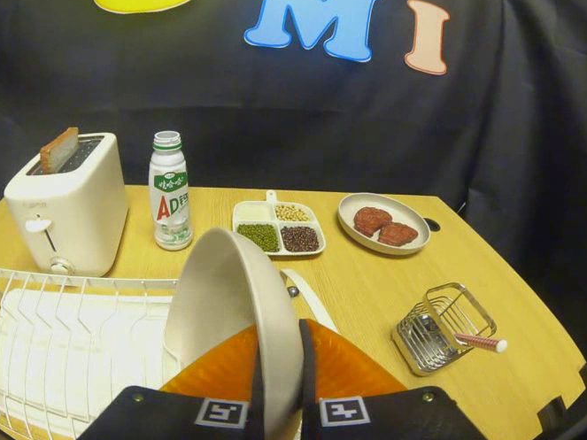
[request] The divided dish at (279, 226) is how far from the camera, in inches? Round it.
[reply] 19 inches
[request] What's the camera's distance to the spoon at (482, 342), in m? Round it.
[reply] 0.21 metres
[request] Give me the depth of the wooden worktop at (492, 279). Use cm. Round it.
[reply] 44 centimetres
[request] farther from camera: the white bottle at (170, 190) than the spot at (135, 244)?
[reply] no
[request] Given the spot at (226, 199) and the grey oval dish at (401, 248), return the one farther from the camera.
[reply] the spot at (226, 199)
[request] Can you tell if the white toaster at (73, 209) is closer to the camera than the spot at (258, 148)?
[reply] yes
